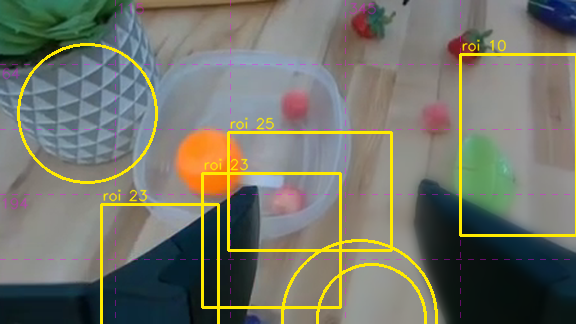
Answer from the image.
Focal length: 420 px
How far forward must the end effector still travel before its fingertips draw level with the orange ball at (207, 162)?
7.9 inches
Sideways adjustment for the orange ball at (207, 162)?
left: 3.1 inches
